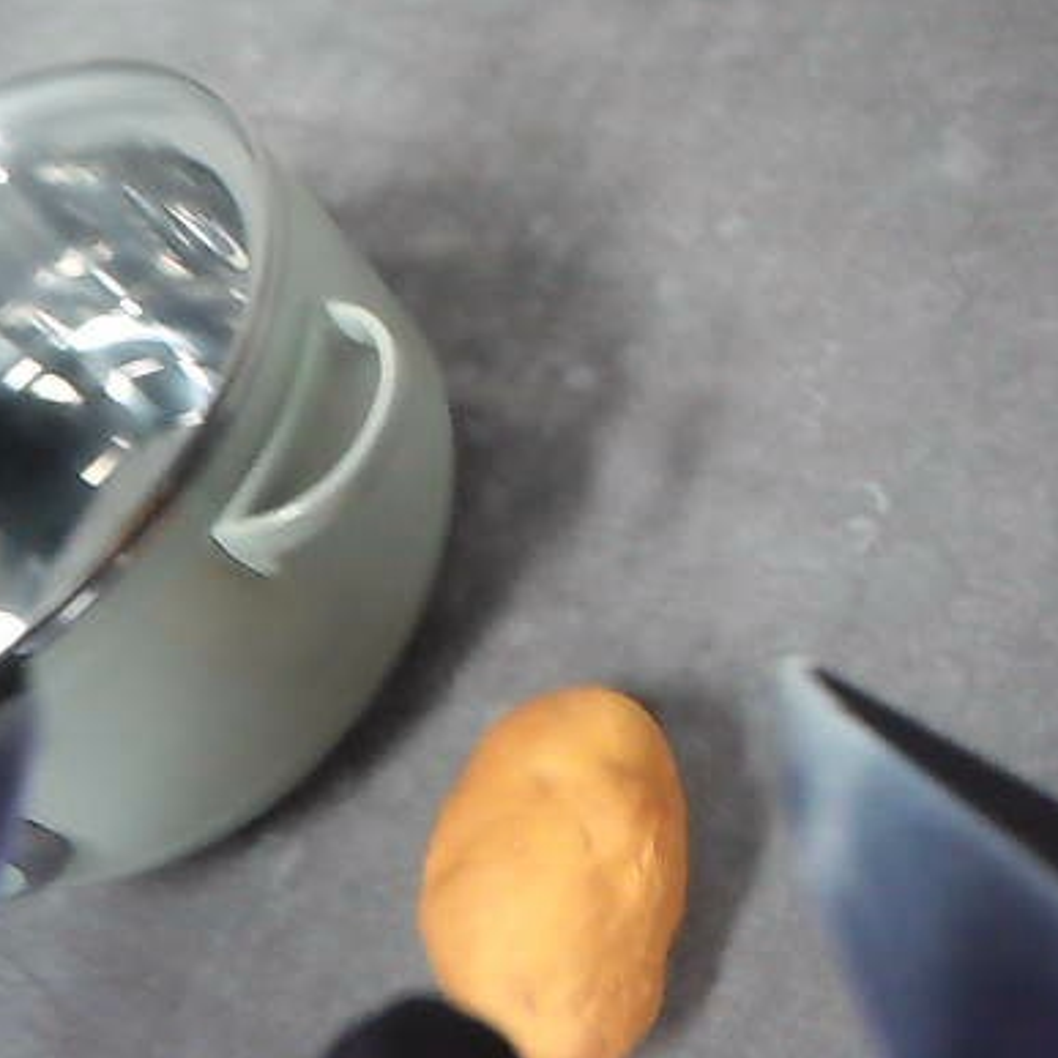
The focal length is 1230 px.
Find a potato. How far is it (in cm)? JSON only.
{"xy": [561, 878], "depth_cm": 29.2}
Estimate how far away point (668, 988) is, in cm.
32.1
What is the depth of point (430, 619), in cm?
40.9
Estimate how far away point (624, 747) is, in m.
0.308
